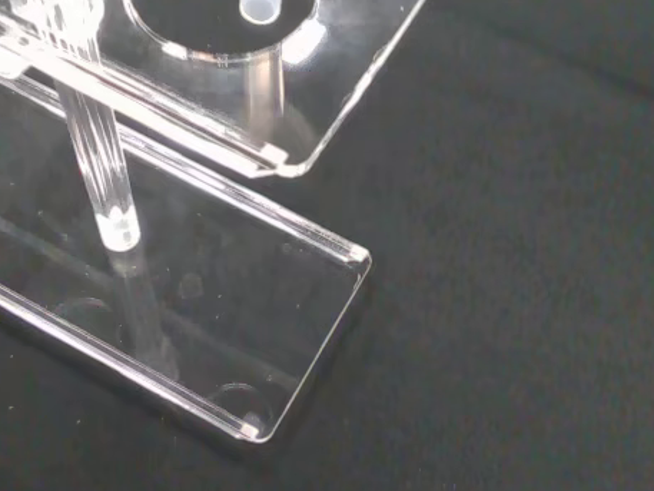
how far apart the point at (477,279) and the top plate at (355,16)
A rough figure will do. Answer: 0.20 m
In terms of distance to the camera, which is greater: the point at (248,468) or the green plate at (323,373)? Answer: green plate not found
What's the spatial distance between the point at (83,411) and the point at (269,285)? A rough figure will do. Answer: 0.09 m
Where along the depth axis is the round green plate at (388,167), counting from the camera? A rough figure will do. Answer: not in this picture
